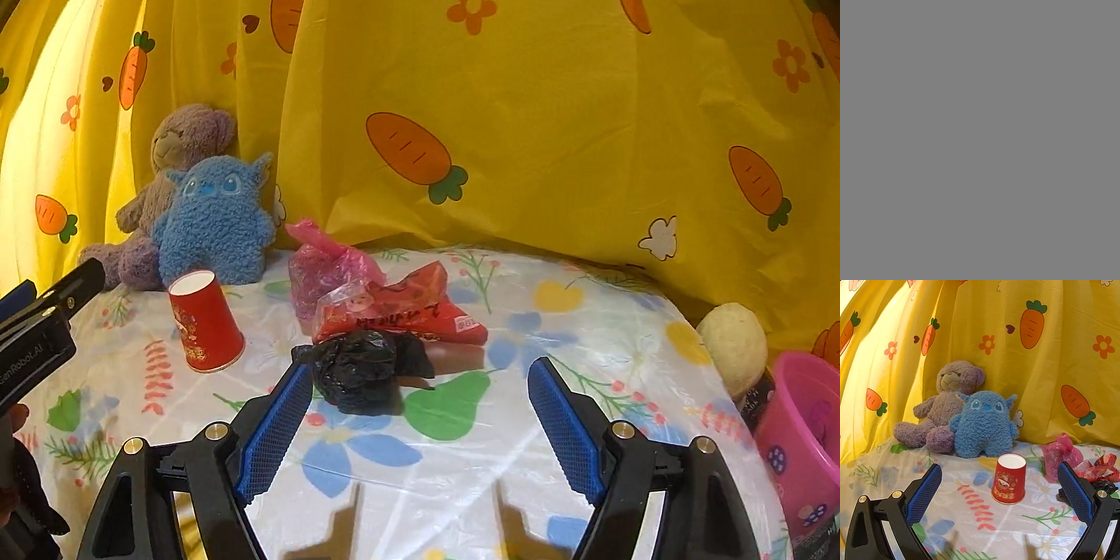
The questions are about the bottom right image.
Prompt: I'd like to know the width of the red paper cup near (1009, 479). Reply in plain English.
Response: Looks like 58 millimeters.

Prompt: What is the distance between the floral tablecloth near (959, 522) and the blue plush toy near (984, 425), measured point to point? Reply in plain English.
Response: approx 247 millimeters

Prompt: How far are the red paper cup near (1009, 479) and the purple teddy bear near (945, 402) from each other? Reply in plain English.
Response: My estimate is 373 millimeters.

